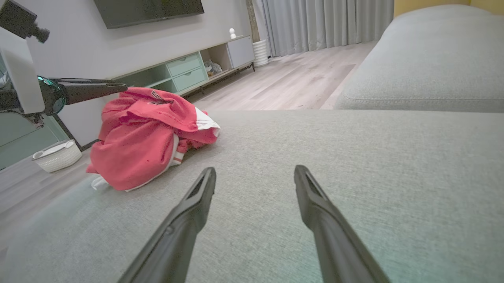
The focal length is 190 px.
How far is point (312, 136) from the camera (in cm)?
25.4
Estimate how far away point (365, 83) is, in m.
0.469
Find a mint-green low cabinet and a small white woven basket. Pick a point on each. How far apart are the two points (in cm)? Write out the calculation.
Mint-green low cabinet: at (185, 68), depth ≈ 206.2 cm
Small white woven basket: at (59, 159), depth ≈ 150.6 cm
Offset in the image plane ≈ 127.3 cm
Depth offset = 206.2 − 150.6 = 55.6 cm
Total distance = √(offset in the image plane² + depth offset²) = √(127.3² + 55.6²) = 138.9 cm
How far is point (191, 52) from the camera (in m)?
2.050
